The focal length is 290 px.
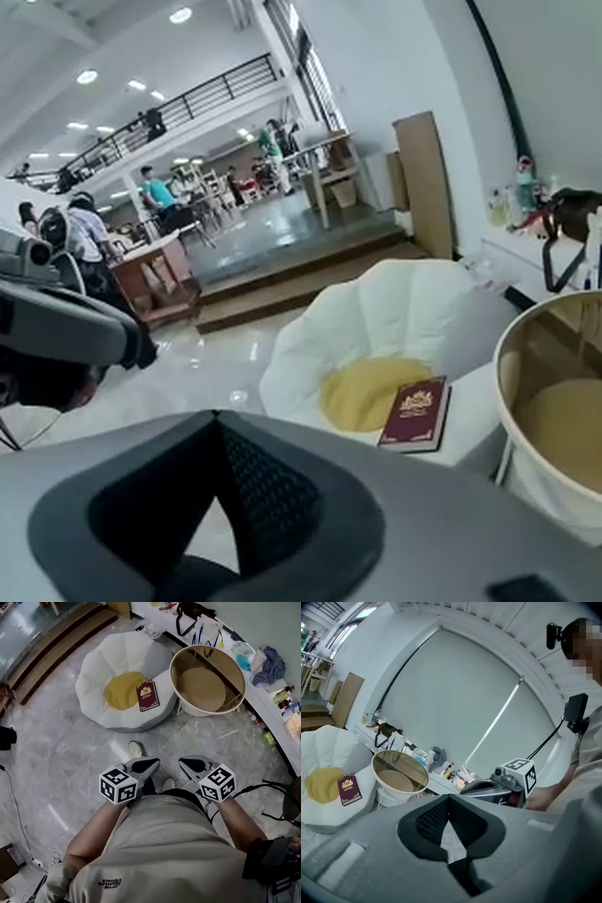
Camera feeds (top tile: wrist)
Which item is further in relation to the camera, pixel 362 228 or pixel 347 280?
pixel 362 228

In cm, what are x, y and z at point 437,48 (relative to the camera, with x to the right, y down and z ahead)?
(74.1, -117.2, 110.8)

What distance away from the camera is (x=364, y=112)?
8.058 feet

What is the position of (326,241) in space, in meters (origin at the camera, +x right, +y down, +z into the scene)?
(0.226, -0.515, 2.535)

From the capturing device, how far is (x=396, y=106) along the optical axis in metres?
1.84

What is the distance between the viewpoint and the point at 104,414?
62.49 inches

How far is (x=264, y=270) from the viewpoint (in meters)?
2.43

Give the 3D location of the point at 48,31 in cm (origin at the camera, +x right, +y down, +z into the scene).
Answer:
(-197.6, -229.1, 120.5)

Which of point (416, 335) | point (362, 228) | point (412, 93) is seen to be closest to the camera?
point (416, 335)

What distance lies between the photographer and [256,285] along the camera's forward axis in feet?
7.77

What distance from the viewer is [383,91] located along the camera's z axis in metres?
1.91

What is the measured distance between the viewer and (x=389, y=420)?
2.755 ft

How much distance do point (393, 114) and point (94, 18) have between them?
2.73 meters

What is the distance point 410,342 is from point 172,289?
1.98m

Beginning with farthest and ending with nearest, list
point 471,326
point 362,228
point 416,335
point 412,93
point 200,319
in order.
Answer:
point 362,228 → point 200,319 → point 412,93 → point 416,335 → point 471,326

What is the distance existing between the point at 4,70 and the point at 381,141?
3582mm

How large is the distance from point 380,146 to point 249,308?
74.00 inches

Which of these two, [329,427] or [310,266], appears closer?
[329,427]

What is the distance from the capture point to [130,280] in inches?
90.91

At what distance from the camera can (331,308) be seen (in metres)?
1.28

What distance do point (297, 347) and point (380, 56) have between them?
6.650 ft

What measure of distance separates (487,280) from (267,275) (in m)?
1.56

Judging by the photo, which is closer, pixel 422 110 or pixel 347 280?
pixel 422 110
